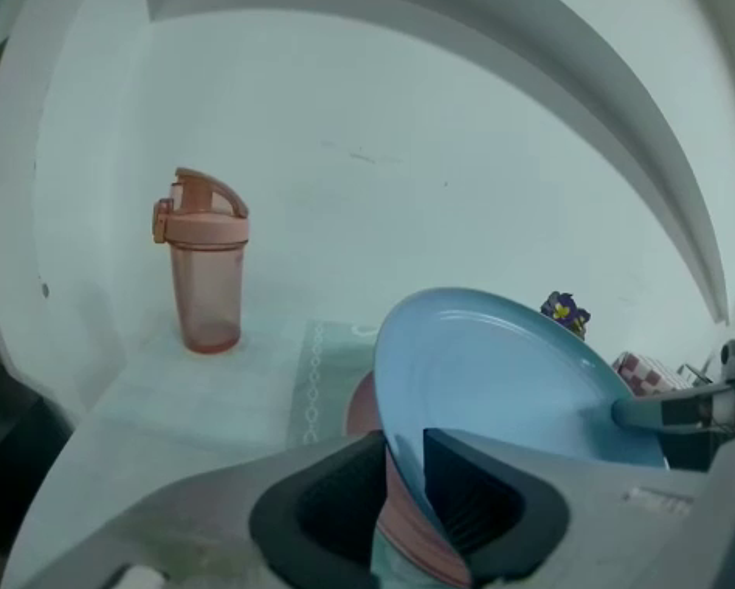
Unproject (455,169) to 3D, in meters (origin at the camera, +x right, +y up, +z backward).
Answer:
(0.172, 0.258, -0.426)

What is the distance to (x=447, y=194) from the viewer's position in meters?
0.442

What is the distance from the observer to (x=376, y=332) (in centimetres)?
37.7

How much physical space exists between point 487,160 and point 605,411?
49.0 cm

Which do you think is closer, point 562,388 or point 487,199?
point 562,388

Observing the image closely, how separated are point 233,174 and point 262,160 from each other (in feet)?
0.205

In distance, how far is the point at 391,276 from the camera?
0.492 meters

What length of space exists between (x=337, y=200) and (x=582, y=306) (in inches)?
31.38

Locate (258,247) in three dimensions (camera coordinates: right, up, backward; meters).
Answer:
(-0.217, 0.094, -0.446)

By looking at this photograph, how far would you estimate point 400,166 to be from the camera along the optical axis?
419mm

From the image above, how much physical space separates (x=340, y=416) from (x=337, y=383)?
1.78 inches

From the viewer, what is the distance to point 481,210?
45.7 cm

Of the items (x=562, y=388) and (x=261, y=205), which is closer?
(x=562, y=388)

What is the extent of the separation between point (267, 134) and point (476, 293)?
0.449 meters

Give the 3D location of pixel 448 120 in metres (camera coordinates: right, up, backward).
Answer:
(0.152, 0.351, -0.389)

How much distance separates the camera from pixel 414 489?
8.8 centimetres

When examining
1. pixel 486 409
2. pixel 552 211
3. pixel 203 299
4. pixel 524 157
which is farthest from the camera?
pixel 552 211

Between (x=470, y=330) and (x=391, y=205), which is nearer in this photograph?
(x=470, y=330)

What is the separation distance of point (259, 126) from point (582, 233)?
0.817 metres

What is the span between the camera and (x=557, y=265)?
1.703 ft

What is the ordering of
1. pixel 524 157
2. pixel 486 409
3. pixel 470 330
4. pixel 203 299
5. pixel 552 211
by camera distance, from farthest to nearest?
pixel 552 211
pixel 524 157
pixel 203 299
pixel 470 330
pixel 486 409

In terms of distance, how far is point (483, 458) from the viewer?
0.205 ft

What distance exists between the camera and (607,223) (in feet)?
1.582
